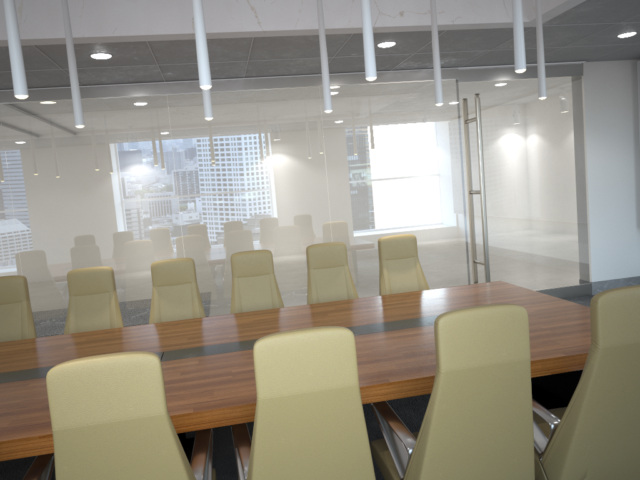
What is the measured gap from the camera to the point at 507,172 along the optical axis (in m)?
8.11

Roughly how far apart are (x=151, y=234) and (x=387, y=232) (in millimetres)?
3197

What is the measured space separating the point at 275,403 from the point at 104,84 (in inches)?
232

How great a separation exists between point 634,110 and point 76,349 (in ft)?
27.3

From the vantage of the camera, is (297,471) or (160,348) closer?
(297,471)

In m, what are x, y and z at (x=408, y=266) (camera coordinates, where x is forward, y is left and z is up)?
(6.08, -0.97, -0.29)

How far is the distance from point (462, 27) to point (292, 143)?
273 cm

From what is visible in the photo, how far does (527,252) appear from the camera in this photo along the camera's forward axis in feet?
27.1

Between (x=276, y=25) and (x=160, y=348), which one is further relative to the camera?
(x=276, y=25)

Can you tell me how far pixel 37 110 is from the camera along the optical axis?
22.5ft

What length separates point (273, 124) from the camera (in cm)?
740

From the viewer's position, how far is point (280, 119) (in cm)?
741

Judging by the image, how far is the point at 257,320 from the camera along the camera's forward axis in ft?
15.8

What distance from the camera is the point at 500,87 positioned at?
7984 millimetres

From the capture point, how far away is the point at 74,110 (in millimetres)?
4318

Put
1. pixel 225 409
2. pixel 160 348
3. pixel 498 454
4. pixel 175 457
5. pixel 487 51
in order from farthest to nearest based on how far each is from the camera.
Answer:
pixel 487 51 → pixel 160 348 → pixel 225 409 → pixel 498 454 → pixel 175 457

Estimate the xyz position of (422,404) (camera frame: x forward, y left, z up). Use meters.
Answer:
(4.95, -0.92, -1.46)

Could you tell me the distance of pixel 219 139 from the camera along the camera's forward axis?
7289 millimetres

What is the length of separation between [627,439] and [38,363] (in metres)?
3.83

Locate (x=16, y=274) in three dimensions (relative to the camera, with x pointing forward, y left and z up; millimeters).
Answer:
(6966, 3813, -436)

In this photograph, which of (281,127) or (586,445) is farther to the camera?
(281,127)

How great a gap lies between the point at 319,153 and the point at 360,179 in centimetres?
68

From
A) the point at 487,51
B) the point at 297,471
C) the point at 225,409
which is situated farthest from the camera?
the point at 487,51
